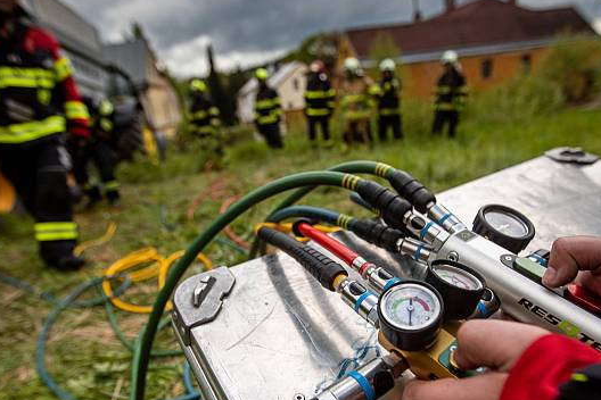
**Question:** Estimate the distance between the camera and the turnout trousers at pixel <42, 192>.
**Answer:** 7.4 ft

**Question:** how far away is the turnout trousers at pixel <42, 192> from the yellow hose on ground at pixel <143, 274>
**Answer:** 2.4 ft

